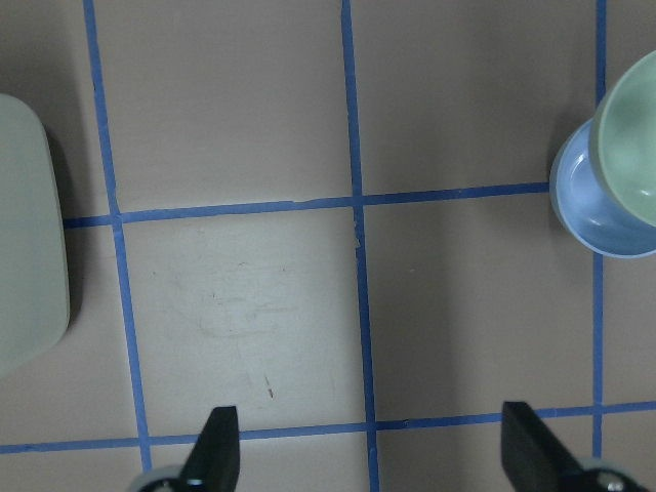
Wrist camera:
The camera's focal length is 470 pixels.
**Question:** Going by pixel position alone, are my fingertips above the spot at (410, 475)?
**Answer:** yes

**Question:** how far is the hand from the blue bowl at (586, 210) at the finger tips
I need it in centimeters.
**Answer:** approximately 38.0 cm

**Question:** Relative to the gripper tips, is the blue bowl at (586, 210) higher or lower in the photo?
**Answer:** higher

